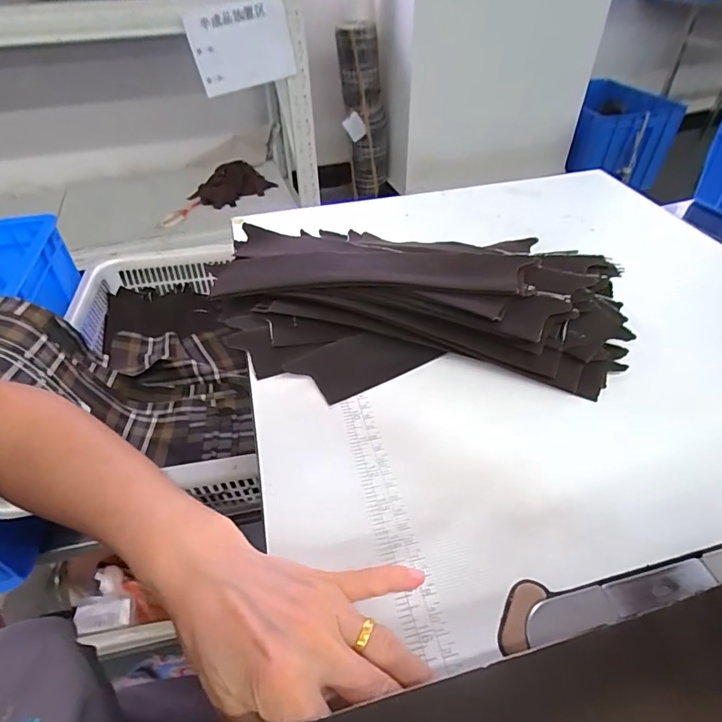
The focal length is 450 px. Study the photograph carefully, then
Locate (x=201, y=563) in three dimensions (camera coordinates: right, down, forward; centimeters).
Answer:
(-8.0, 10.2, 22.8)

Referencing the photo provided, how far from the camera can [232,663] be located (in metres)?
0.198

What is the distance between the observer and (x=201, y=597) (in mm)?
214

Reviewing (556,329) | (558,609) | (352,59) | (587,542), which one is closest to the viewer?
(558,609)

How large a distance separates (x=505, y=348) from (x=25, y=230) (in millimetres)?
772

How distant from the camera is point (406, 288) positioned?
0.386m

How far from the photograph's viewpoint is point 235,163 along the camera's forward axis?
1.922 meters

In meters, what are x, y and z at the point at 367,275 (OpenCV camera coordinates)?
(0.006, -0.074, 0.397)

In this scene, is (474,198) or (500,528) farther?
(474,198)

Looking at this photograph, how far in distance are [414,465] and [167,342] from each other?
1.760 ft

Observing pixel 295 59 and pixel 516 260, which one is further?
pixel 295 59

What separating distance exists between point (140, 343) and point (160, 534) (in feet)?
1.766

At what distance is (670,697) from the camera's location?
0.687 feet

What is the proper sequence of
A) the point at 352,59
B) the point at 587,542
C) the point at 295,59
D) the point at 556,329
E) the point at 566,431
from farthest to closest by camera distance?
the point at 352,59, the point at 295,59, the point at 556,329, the point at 566,431, the point at 587,542

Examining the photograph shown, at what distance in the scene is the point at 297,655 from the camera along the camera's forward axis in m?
0.194

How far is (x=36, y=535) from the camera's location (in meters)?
0.426

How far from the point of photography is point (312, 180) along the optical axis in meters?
1.732

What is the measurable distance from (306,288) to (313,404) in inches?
4.32

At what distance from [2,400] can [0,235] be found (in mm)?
585

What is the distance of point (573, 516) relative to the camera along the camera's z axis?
11.14 inches

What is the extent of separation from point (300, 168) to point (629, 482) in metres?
1.723

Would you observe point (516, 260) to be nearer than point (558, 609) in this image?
No

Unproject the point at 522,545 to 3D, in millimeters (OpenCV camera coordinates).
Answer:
(96, 110, 270)
